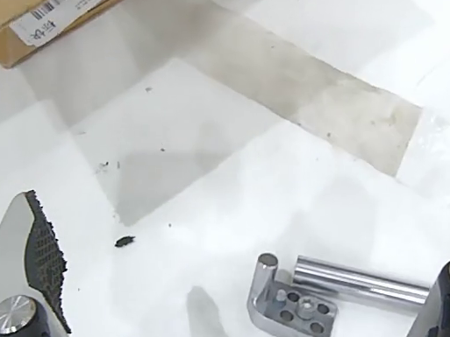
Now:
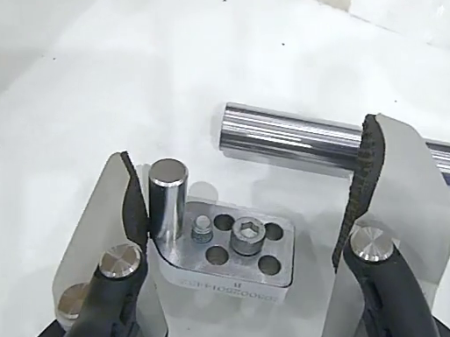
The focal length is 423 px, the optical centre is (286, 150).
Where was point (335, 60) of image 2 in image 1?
[379, 208]
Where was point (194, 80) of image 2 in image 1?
[289, 207]
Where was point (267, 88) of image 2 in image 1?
[333, 219]
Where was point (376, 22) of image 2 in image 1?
[411, 187]
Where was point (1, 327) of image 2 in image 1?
out of view
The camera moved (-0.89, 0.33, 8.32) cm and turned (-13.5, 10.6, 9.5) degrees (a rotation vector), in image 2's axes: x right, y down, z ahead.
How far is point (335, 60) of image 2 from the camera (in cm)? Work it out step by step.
In image 1: (379, 208)
Lens distortion: small
With the camera's turn undone = (379, 208) rotated by (13.5, -10.6, -9.5) degrees = (299, 98)
Parallax in y = 98 - 60 = 38 px
Pixels from centre = 98 - 150 = -52 px
Depth = (focal length * move down - pixels from centre * move ahead) / parallax = (423 * 0.33 - (-52) * 8.32) / 38 = (139.59 - (-432.64)) / 38 = 572.23 / 38 = 15.1 cm
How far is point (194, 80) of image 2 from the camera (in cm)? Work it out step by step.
In image 1: (289, 207)
Lens distortion: small
With the camera's turn undone = (289, 207) rotated by (13.5, -10.6, -9.5) degrees = (211, 112)
Parallax in y = 112 - 80 = 32 px
Pixels from centre = 112 - 150 = -38 px
Depth = (focal length * move down - pixels from centre * move ahead) / parallax = (423 * 0.33 - (-38) * 8.32) / 32 = (139.59 - (-316.16)) / 32 = 455.75 / 32 = 14.2 cm
